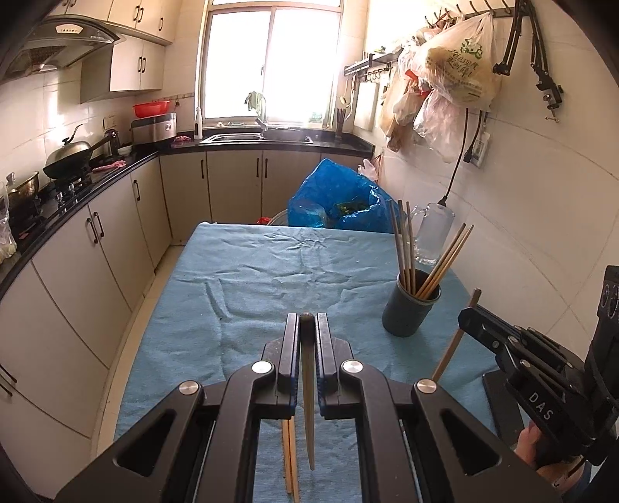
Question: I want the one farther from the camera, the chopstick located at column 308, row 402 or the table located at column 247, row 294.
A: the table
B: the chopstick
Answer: A

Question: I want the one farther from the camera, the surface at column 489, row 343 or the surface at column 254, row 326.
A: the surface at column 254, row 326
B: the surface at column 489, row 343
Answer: A

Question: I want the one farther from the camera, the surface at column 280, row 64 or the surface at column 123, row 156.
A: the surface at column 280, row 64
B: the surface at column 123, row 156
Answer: A

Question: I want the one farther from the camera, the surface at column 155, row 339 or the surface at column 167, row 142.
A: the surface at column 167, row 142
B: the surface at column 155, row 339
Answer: A

